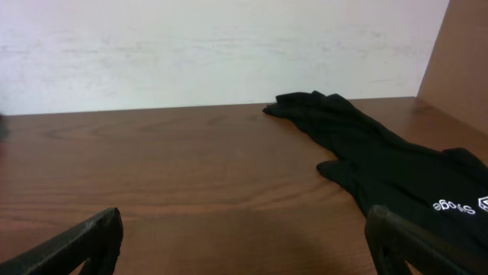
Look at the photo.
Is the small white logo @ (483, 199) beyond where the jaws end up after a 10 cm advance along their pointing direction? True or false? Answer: true
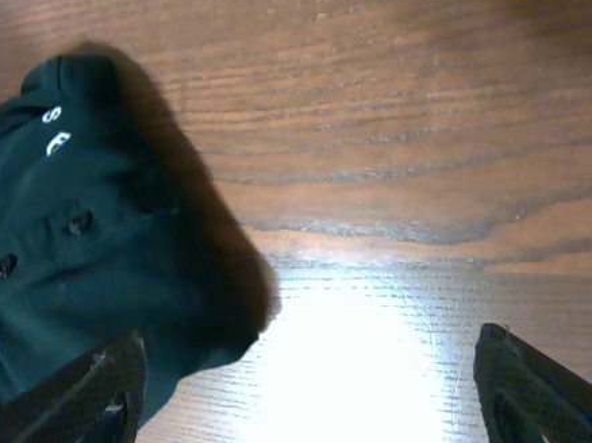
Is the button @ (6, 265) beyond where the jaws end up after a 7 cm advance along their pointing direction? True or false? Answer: true
